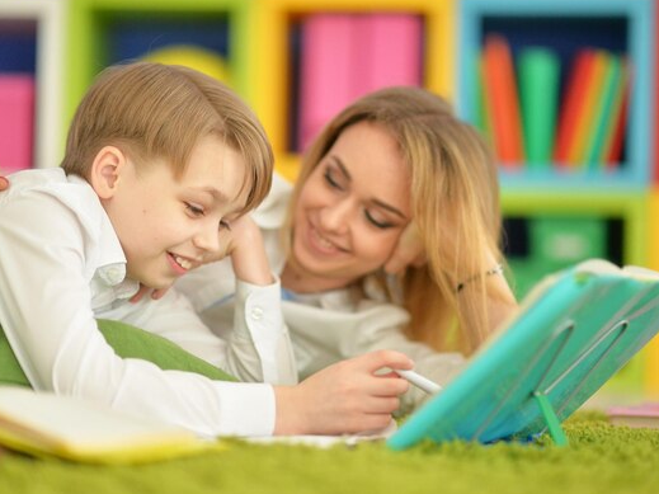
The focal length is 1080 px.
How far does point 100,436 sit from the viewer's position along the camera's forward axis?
0.77 meters

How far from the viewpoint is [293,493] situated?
2.29ft

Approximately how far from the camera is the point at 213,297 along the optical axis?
1.65 m

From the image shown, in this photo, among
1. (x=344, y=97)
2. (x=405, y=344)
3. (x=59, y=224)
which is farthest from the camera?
(x=344, y=97)

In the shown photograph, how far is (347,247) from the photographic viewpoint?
164 cm

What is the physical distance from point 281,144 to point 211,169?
169cm

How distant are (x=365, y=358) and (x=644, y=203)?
1810 mm

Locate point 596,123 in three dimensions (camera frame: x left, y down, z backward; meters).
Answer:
(-0.69, -0.32, -2.80)

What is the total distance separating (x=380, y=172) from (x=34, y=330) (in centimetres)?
72

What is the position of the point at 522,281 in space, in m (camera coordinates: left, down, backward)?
(-0.50, 0.09, -2.80)

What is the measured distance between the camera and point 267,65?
2.88 metres

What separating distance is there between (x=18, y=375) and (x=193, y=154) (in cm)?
31

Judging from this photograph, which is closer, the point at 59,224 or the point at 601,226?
the point at 59,224

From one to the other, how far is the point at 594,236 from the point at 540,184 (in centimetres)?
21

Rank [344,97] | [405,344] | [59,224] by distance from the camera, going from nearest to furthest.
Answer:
[59,224] < [405,344] < [344,97]

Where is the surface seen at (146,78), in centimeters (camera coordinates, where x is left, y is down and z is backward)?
(22, -20, -128)

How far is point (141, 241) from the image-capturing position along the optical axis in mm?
1206

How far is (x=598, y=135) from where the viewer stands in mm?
2806

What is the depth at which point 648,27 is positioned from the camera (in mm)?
2786

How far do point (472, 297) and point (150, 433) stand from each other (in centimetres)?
89

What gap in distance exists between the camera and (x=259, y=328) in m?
1.43

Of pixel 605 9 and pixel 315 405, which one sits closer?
pixel 315 405

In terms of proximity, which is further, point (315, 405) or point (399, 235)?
point (399, 235)
